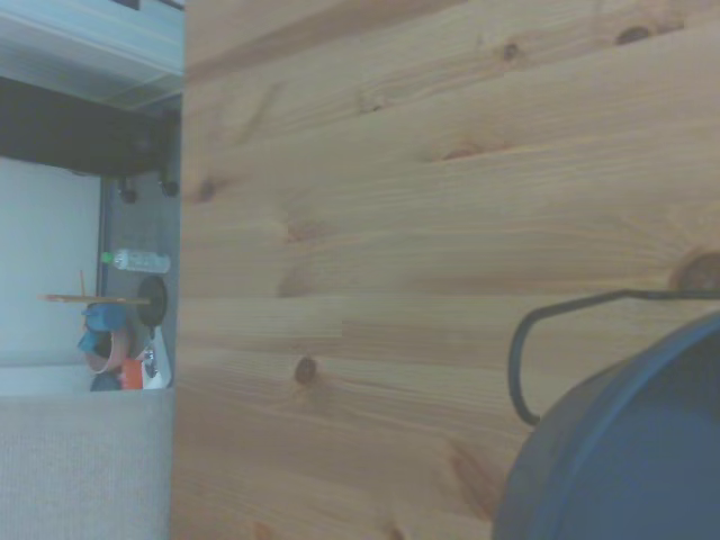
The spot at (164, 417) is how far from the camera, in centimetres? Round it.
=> about 71 centimetres
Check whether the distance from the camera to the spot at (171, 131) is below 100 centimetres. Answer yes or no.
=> no
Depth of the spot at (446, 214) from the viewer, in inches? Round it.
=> about 18 inches
